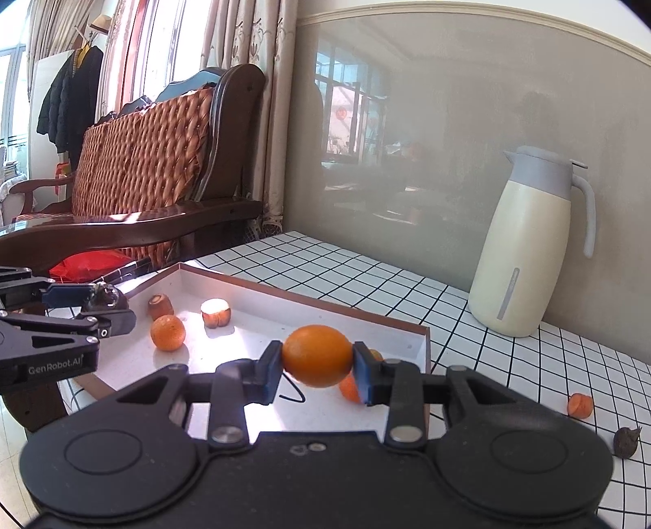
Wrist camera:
> The spot at (x=275, y=252) closer than 400 mm to the lens? Return a boolean.
False
> How far is the spot at (x=142, y=181) from me, looking through this camera? In millimetres, please. Tell me briefly.
754 mm or so.
> how far is it the spot at (x=455, y=268) to the spot at (x=142, y=181)
In millimetres, please. Answer in a sentence.
It comes to 852 mm.
> Let me know the depth of the spot at (x=317, y=414). In millimetres, please. Tell me briefly.
Maybe 248 mm.
> The spot at (x=455, y=268) is how far from the camera? In millimetres, please. Tell me briefly.
544 mm, roughly.
> distance from camera to the spot at (x=401, y=283)? In millimetres, please. Tell me briefly.
Somewhere near 517 mm.
> Measure how far the spot at (x=317, y=414) and the spot at (x=502, y=317) are from each other. In millimetres, please. Tell me briefly.
Around 303 mm.
> How far would I have to move to get from the spot at (x=275, y=252) to the spot at (x=150, y=234) in a straight line? In millimetres, please. Tell me briefly.
245 mm or so.
